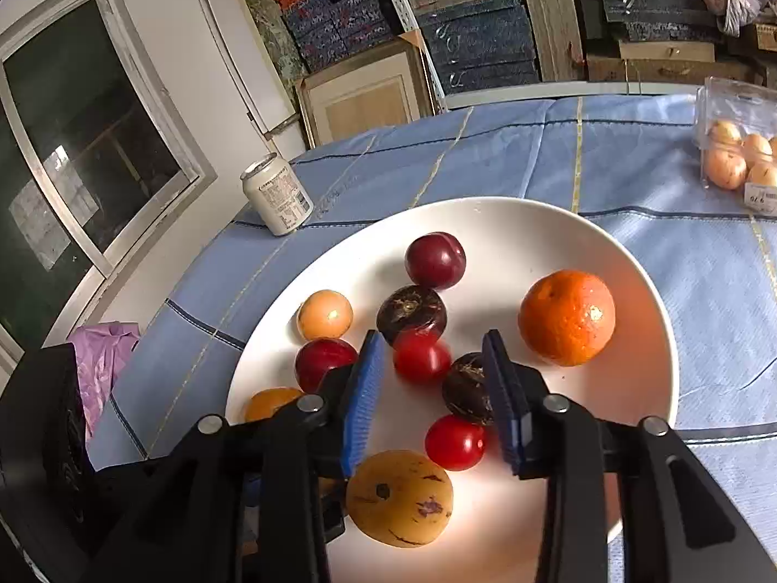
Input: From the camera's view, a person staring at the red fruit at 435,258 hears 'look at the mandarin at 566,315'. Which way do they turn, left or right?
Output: right
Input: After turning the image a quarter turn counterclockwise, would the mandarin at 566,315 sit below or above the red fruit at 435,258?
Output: above
